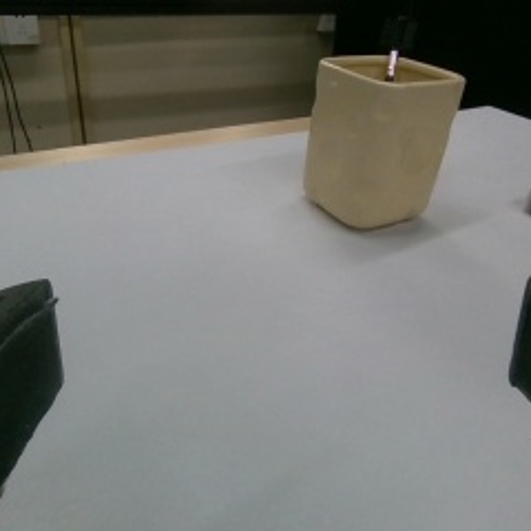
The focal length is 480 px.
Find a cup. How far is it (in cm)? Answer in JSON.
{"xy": [381, 120], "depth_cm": 30.8}
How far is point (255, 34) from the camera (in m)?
1.662
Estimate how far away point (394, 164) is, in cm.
32.5
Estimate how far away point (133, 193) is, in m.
0.391
